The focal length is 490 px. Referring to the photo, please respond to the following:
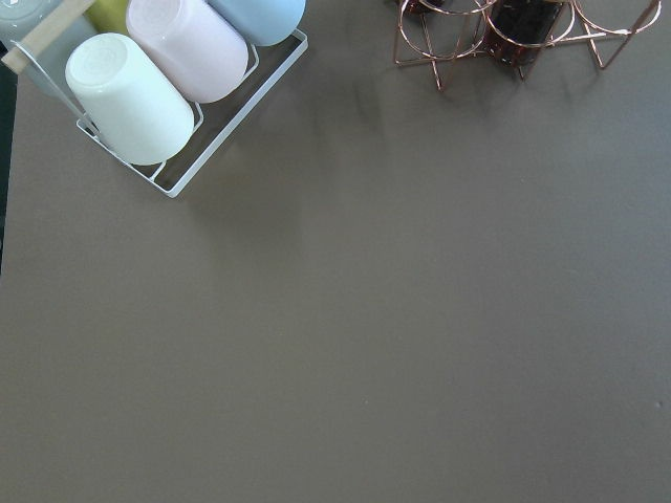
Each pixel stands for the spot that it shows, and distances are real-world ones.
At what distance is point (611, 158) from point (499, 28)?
0.569ft

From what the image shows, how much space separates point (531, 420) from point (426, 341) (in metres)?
0.113

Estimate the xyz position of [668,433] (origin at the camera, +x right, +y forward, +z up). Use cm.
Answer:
(29.1, 42.4, -15.7)

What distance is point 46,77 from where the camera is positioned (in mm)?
360

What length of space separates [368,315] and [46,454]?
1.020 ft

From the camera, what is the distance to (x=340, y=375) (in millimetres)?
442

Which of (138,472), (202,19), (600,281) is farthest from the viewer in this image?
(600,281)

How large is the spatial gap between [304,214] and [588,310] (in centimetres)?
28.4

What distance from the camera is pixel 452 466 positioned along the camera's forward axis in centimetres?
42.0

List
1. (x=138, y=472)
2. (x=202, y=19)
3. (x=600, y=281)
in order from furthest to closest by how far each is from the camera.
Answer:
(x=600, y=281)
(x=138, y=472)
(x=202, y=19)

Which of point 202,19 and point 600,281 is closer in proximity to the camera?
point 202,19

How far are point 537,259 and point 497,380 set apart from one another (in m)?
0.123

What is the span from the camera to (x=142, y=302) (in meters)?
0.464

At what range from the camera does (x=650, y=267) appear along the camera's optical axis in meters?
0.463

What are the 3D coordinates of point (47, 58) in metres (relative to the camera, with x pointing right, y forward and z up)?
(-0.214, 0.360, 0.146)

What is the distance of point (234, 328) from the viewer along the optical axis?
455mm

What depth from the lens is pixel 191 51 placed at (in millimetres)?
380

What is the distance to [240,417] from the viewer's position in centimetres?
43.4

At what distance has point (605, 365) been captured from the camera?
17.33 inches

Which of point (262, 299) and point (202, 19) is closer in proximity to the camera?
point (202, 19)

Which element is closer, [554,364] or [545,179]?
[554,364]

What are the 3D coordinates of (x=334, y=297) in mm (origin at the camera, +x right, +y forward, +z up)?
(-1, 462, -40)

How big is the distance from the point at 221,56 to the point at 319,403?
31.0cm
